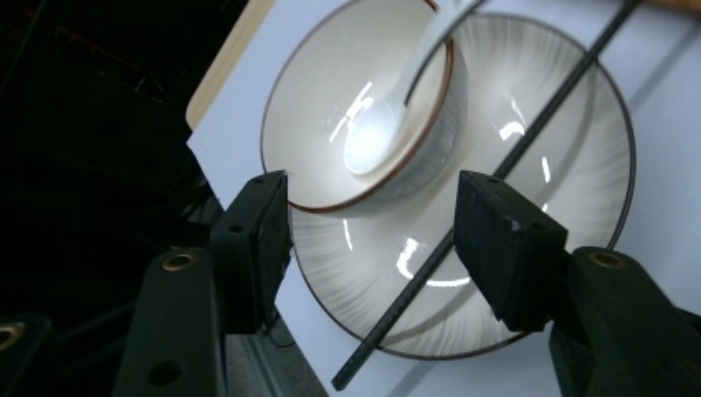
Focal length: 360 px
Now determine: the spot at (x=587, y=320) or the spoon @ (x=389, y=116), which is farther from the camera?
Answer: spoon @ (x=389, y=116)
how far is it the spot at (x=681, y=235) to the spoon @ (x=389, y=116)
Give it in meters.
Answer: 0.139
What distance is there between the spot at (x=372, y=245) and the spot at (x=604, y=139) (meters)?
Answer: 0.127
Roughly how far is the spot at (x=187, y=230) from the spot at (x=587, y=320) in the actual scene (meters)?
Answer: 1.350
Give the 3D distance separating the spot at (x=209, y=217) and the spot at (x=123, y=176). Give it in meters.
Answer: 0.327
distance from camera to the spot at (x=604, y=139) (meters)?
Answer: 0.146
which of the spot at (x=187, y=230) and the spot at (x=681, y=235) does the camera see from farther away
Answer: spot at (x=187, y=230)
